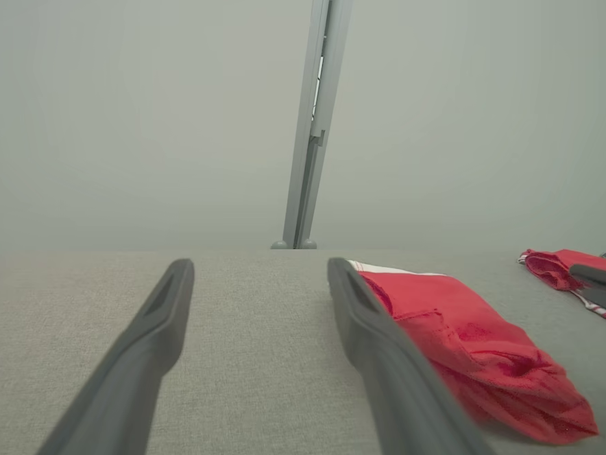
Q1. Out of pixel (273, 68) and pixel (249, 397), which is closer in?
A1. pixel (249, 397)

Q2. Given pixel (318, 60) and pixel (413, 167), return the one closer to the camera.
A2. pixel (318, 60)

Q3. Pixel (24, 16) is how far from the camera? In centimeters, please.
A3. 52.6 centimeters

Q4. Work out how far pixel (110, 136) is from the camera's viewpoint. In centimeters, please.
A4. 63.3 centimeters

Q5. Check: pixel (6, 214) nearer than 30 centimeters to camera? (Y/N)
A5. N

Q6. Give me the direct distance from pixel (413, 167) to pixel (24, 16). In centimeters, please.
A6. 83.5 centimeters

